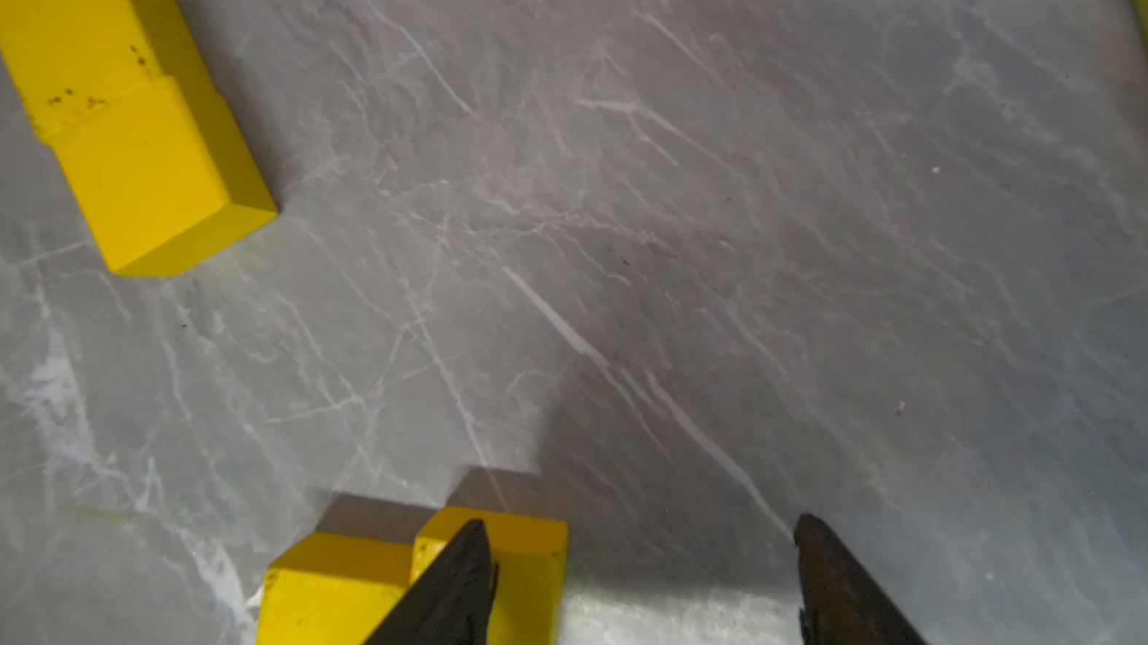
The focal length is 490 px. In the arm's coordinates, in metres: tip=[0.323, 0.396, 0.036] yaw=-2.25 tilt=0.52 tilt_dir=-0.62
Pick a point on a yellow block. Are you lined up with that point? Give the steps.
Yellow block: pixel (126, 108)
Where the gripper would land: (651, 504)
Offset right in the picture ≈ -0.113 m
Offset up in the picture ≈ 0.082 m
Picture right, in the arm's axes = (cos(yaw), sin(yaw)) = (cos(-2.25), sin(-2.25)) = (-0.628, -0.778)
Picture up, in the arm's axes = (-sin(yaw), cos(yaw)) = (0.778, -0.628)
Move = offset right · picture right + offset up · picture up = -0.113 · (-0.628, -0.778) + 0.082 · (0.778, -0.628) = (0.135, 0.036) m
New position = tip + move = (0.323, 0.396) + (0.135, 0.036) = (0.458, 0.432) m
Length of the move = √(0.135² + 0.036²) = 0.140 m
Lined up (within 0.02 m)? 0.140 ≥ 0.02, so no
